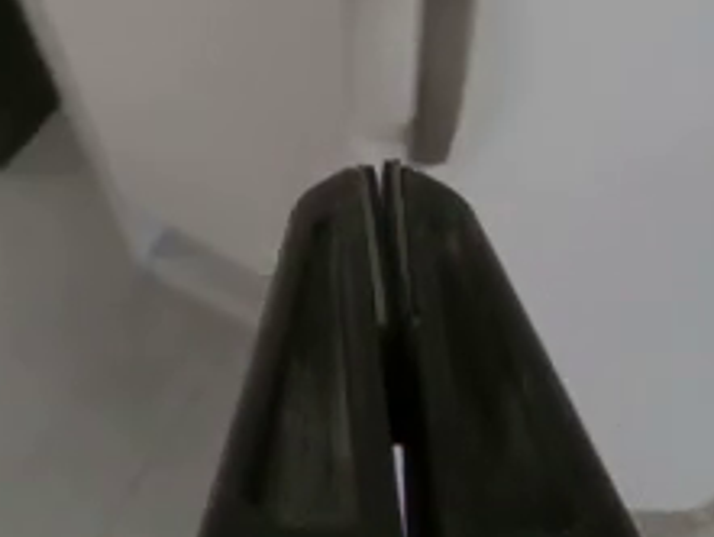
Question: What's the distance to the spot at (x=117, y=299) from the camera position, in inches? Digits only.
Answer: 38.0

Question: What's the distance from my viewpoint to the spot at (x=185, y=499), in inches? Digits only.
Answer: 35.1

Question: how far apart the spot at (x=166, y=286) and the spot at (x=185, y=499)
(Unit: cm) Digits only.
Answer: 19.8

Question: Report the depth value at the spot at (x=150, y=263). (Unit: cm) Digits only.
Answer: 97.5

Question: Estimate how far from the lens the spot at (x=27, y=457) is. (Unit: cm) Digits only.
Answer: 91.1

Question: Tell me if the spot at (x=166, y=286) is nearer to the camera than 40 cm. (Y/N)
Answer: N.

